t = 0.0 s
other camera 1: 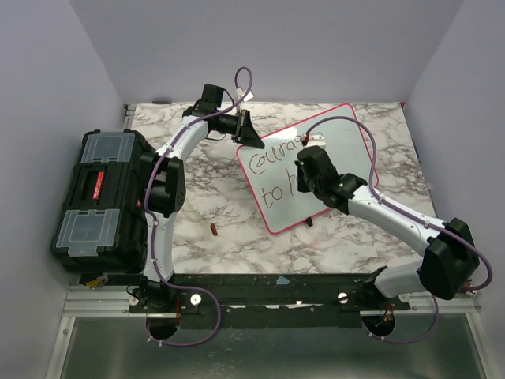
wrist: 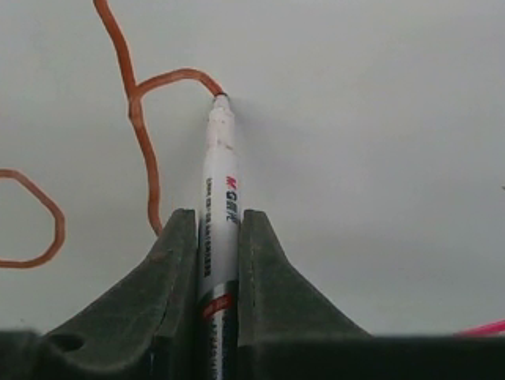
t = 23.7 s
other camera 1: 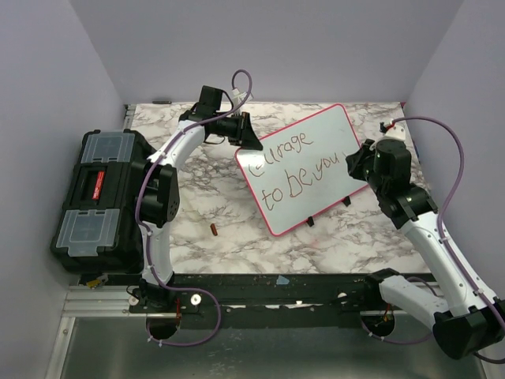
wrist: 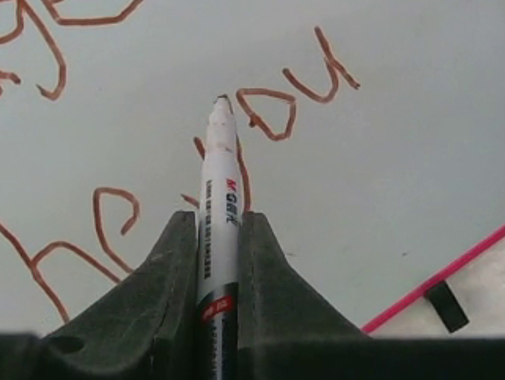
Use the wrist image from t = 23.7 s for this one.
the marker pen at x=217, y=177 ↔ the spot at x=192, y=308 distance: 6.6cm
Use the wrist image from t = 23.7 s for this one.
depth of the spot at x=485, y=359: 3.6cm
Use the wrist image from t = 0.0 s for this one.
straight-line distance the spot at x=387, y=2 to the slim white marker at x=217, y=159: 6.7cm
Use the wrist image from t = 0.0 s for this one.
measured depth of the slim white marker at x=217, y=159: 15.7cm
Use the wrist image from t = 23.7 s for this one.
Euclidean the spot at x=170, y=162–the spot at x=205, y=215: 18.9cm
